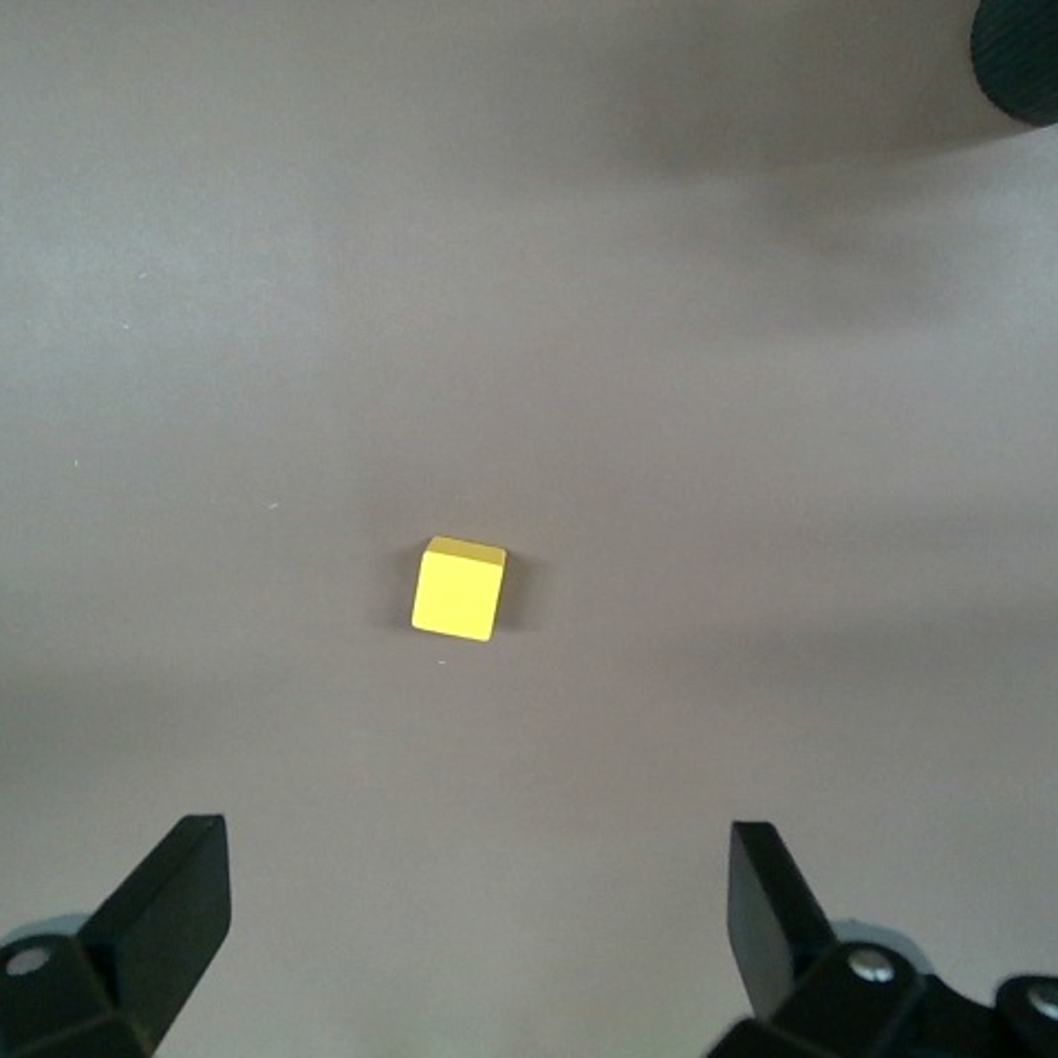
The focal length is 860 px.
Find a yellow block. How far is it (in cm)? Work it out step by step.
Position in the image: (461, 574)
Endpoints: (450, 633), (467, 542)
Size in pixels = sqrt((467 - 450)^2 + (633 - 542)^2) = 93 px
Actual size ≈ 5.9 cm
Depth = focal length * actual size / size in pixels = 860 * 5.9 / 93 = 54.6 cm
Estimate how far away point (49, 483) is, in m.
0.561
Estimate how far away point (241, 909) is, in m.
0.622
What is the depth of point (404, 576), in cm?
57.4
